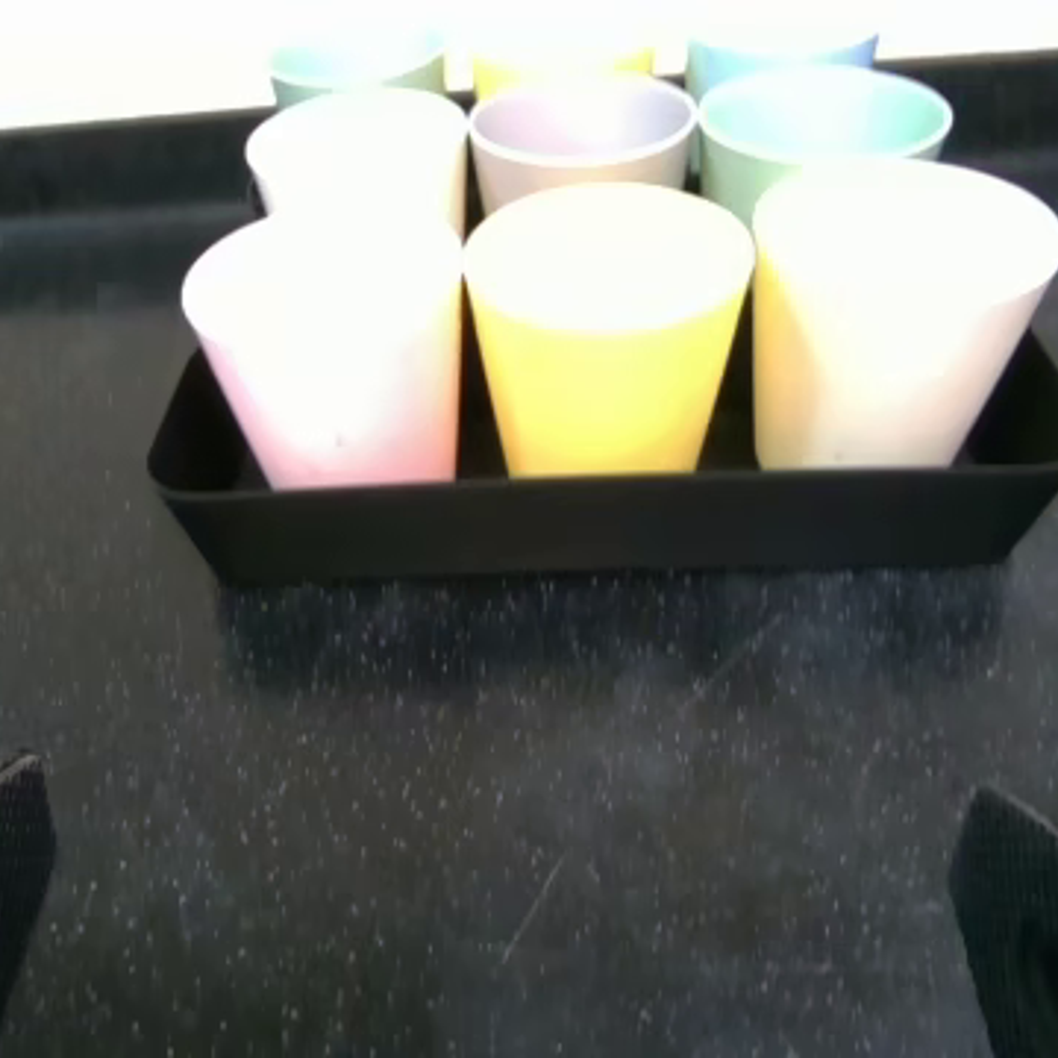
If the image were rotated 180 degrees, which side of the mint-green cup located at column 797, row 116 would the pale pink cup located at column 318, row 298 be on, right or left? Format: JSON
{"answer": "right"}
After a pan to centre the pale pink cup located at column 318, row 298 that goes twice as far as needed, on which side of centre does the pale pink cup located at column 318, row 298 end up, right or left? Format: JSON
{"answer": "right"}
